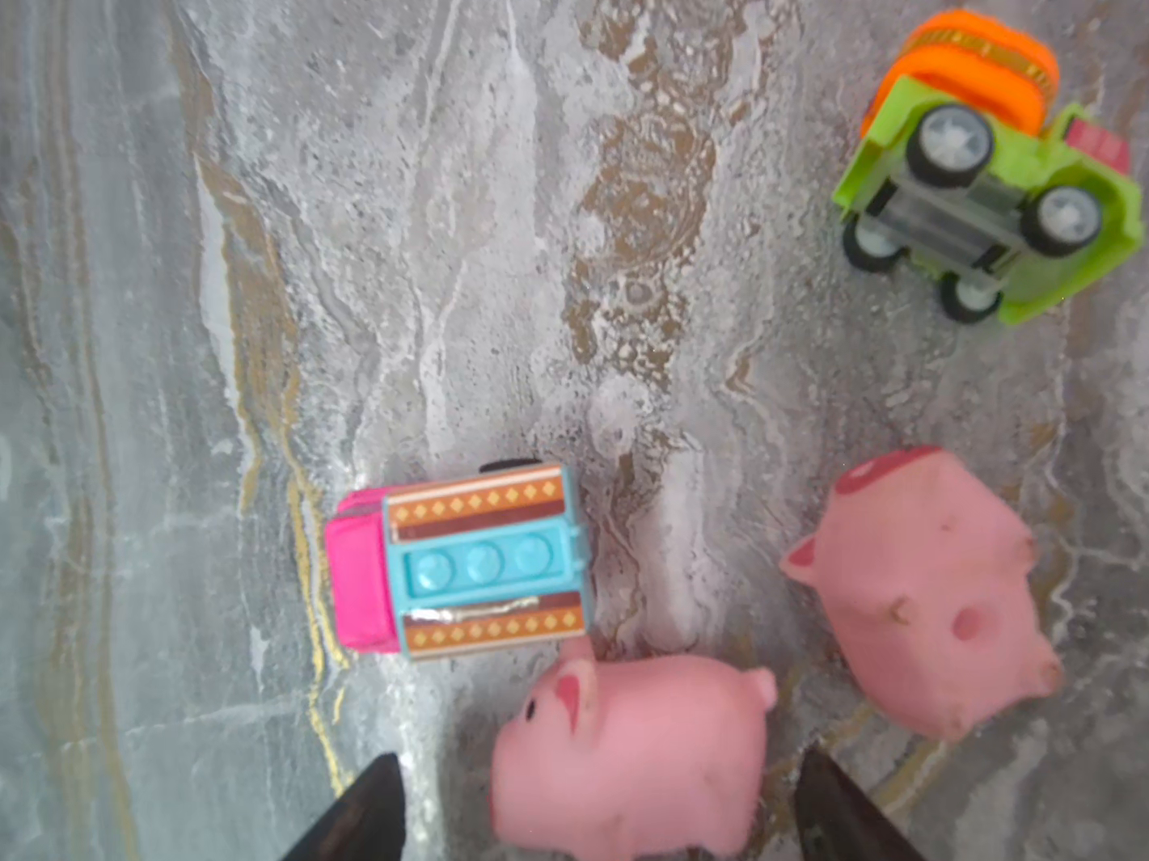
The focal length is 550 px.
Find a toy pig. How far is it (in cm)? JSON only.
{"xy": [627, 770], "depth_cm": 8.1}
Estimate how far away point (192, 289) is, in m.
0.12
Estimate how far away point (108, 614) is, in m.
0.12
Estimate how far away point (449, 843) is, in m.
0.11
